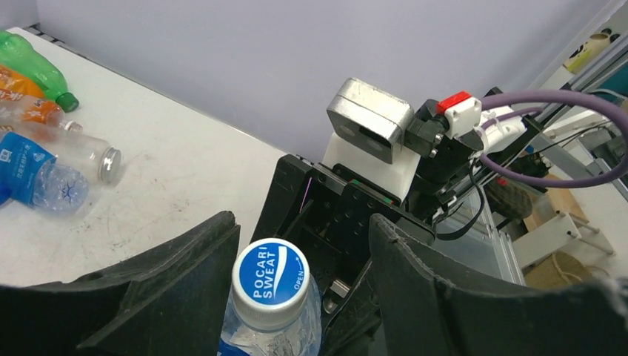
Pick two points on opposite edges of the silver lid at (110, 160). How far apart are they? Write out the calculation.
Actual span ~ 5.2 cm
Edge pixels: (105, 181), (114, 149)
Span in pixels = sqrt((114 - 105)**2 + (181 - 149)**2) = 33 px
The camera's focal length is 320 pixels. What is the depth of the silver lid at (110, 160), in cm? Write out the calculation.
Distance from the camera = focal length * actual span / span in pixels = 320 * 5.2 / 33 = 50.4 cm
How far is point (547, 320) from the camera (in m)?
0.039
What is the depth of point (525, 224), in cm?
237.7
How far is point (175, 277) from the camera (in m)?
0.083
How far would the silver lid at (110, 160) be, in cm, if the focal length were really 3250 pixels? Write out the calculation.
Distance from the camera = focal length * actual span / span in pixels = 3250 * 5.2 / 33 = 512.1 cm
